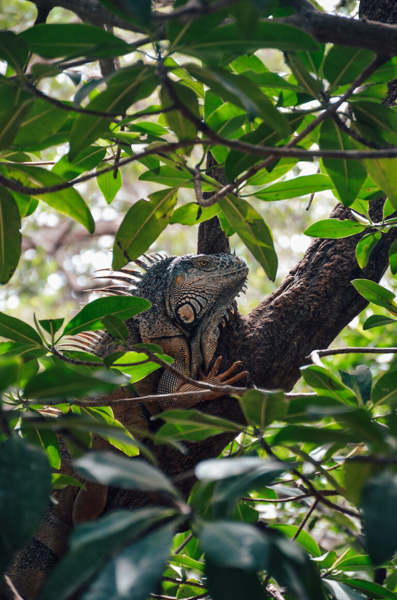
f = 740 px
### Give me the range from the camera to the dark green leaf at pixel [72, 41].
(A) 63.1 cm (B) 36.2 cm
(A) 63.1 cm

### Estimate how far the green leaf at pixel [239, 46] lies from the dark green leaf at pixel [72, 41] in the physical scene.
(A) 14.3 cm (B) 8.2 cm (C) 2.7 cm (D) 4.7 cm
(A) 14.3 cm

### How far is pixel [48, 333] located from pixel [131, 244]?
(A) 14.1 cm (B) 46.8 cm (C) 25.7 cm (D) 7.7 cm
(A) 14.1 cm

